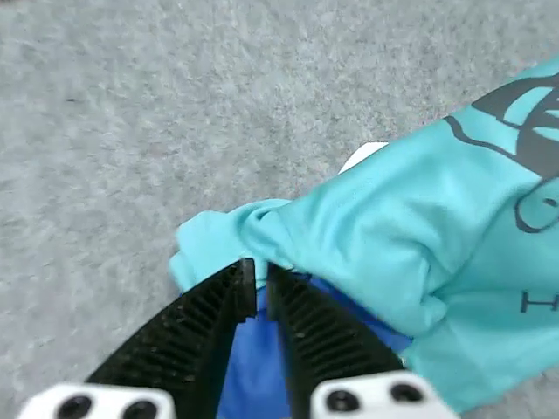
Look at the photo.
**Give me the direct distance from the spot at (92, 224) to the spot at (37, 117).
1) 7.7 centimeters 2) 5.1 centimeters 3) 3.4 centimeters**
1) 7.7 centimeters

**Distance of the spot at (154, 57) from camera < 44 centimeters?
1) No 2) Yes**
2) Yes

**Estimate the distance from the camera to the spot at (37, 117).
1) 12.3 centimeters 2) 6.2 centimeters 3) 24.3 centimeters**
3) 24.3 centimeters

